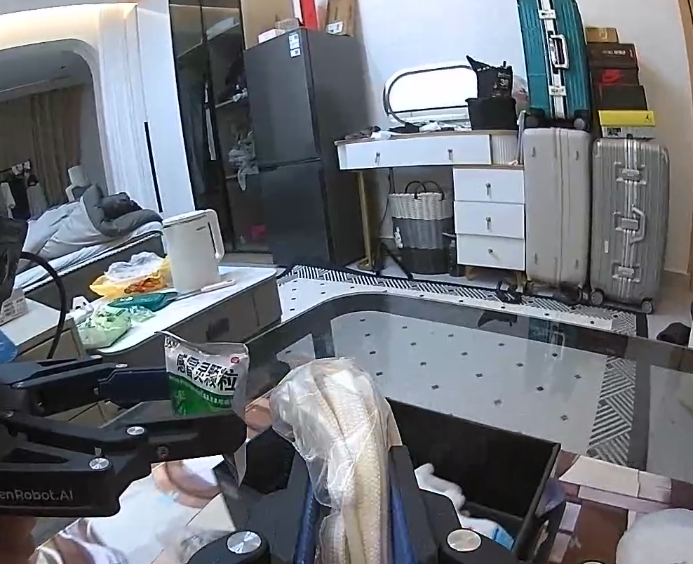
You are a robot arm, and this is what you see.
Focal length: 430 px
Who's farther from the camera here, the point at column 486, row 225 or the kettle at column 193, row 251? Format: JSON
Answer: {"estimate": "point at column 486, row 225"}
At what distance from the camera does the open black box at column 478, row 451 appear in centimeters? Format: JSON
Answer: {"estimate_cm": 25.3}
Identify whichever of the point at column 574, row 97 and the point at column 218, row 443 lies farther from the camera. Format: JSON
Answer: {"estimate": "point at column 574, row 97"}
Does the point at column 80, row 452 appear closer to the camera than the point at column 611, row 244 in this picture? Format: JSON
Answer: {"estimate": true}
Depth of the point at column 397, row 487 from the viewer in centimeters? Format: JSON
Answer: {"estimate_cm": 9.3}
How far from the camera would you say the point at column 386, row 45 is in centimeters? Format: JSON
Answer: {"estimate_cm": 237.3}
